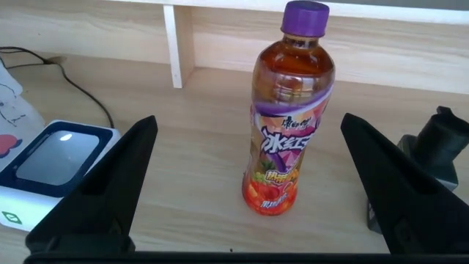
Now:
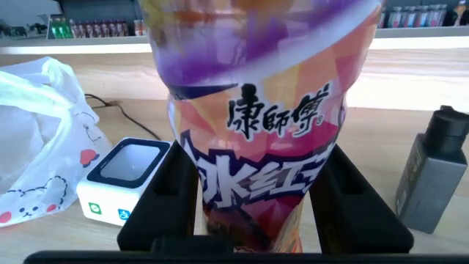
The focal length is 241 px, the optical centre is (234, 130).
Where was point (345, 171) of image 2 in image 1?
on the gripper
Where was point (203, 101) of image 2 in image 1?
moved
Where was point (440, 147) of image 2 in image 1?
[432, 158]
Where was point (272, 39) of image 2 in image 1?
moved
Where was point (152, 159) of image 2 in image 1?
[89, 153]
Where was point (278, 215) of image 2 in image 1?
on the gripper
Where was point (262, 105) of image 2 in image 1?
moved
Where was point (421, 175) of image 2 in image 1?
hidden
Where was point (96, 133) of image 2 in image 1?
[18, 110]
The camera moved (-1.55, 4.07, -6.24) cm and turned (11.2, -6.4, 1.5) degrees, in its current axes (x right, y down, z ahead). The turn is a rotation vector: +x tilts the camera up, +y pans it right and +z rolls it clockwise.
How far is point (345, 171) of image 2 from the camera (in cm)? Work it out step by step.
In image 1: it moves with the camera, so can't triangulate
Estimated depth ≈ 8.9 cm
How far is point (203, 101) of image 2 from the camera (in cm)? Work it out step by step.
In image 1: it moved, so can't triangulate
Estimated depth ≈ 6.6 cm
